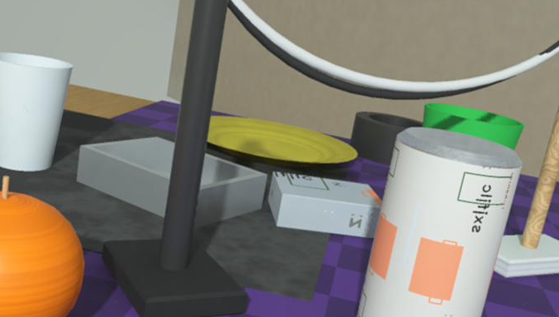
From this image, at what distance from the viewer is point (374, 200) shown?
565 millimetres

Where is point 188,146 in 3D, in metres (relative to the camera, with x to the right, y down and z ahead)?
(-0.050, -0.007, 0.375)

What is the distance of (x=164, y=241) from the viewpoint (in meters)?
0.391

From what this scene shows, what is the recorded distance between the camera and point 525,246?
0.557 m

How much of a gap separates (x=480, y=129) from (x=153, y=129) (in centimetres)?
39.7

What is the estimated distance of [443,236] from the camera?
336 mm

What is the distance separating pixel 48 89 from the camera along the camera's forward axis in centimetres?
55.6

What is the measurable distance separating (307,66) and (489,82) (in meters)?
0.153

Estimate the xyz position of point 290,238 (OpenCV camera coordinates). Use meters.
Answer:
(0.008, 0.062, 0.524)

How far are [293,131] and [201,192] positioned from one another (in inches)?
15.26

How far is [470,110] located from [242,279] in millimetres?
326

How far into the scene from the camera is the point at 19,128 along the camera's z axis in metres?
0.557

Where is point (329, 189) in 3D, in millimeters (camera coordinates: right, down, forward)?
(42, 26, 576)

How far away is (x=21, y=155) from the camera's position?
56.5 centimetres

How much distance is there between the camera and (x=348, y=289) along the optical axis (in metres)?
0.450

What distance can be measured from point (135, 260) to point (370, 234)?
0.739ft

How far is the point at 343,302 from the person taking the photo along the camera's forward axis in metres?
0.429
